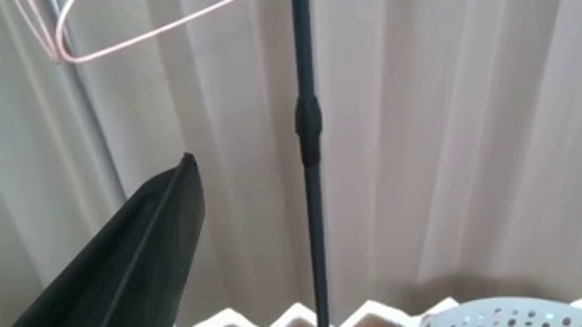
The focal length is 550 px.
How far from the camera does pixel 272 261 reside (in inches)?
51.17

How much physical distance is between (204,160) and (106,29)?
291 millimetres

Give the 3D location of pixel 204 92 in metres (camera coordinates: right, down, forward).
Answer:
(-0.144, -0.119, 0.983)

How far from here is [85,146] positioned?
1.052m

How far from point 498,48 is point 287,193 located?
52.1cm

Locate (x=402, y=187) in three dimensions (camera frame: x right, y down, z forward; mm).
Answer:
(238, 51, 1146)

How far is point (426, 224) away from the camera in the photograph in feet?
3.880

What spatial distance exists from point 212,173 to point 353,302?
546 millimetres

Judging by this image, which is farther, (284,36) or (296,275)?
(296,275)

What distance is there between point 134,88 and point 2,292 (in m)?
0.689

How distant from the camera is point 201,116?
3.351 feet

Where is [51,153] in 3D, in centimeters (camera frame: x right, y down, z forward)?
(-45.4, -1.6, 112.7)

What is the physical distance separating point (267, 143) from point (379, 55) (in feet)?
0.931

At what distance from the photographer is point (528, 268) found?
1256 millimetres

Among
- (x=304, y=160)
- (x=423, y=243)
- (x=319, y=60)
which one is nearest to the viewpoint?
(x=304, y=160)

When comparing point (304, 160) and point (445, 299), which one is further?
point (445, 299)

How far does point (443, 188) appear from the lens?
1.120 metres

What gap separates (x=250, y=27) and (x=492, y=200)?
608mm

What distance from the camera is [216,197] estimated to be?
45.45 inches

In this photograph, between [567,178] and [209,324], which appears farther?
[209,324]

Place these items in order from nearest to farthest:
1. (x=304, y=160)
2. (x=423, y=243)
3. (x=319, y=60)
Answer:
1. (x=304, y=160)
2. (x=319, y=60)
3. (x=423, y=243)

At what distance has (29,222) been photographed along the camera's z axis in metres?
1.191

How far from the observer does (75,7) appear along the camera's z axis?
2.969 feet
